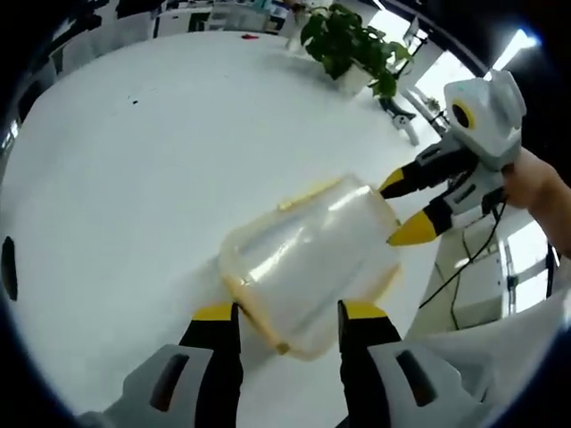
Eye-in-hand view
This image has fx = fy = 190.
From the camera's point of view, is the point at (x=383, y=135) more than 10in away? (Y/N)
Y
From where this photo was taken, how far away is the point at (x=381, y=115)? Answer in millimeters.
561mm
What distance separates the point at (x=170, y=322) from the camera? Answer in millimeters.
129mm
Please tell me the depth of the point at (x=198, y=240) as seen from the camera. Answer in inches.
7in
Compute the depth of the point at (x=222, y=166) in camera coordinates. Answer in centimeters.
22cm
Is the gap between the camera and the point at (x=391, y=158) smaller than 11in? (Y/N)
N
